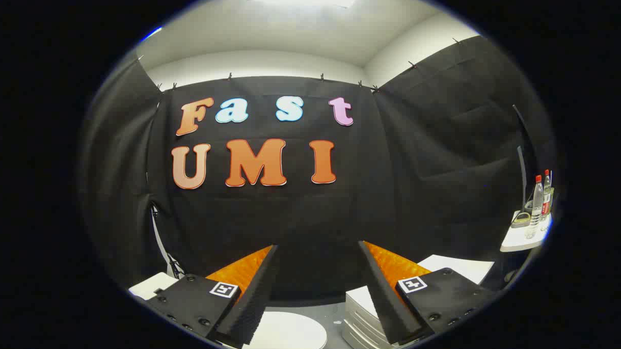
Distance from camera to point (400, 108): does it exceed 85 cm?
Yes
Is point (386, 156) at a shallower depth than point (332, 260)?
No
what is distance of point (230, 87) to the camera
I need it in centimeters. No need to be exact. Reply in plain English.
It's about 116 cm away.
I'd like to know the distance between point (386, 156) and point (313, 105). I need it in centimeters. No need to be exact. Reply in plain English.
Best guess: 80 cm.
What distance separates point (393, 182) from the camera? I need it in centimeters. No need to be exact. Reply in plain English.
It's 128 cm away.
